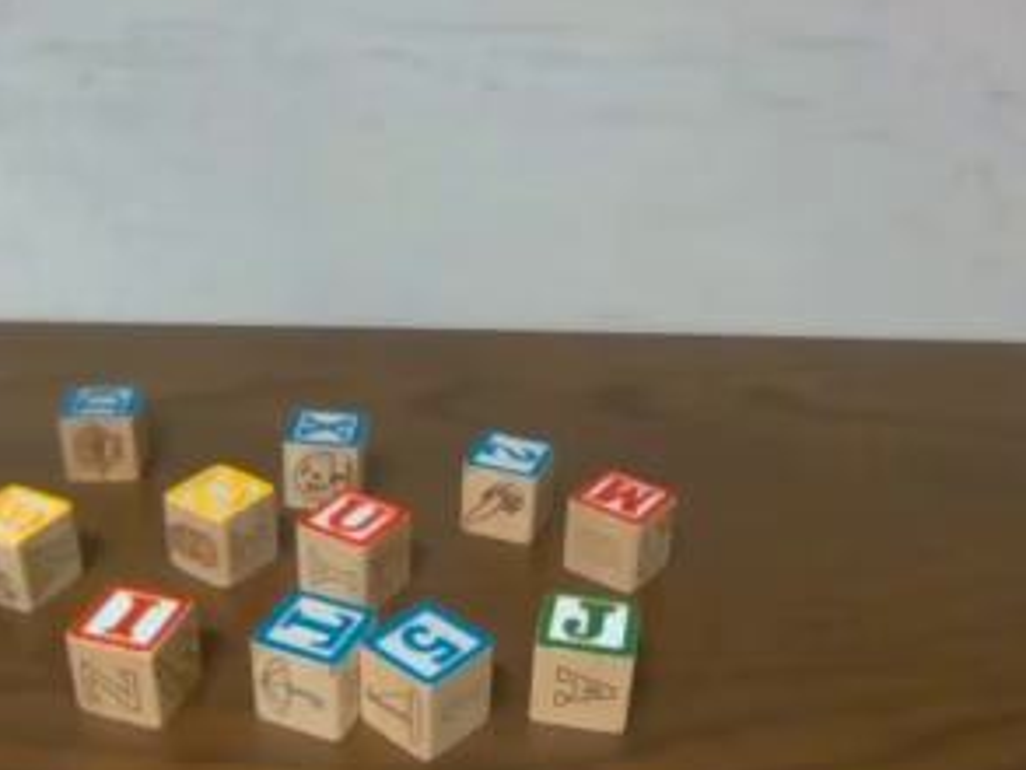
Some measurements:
The breadth of the yellow-topped cube near (218,509) is about 3.9 cm.
From the lens, the yellow-topped cube near (218,509) is about 40.0 cm away.
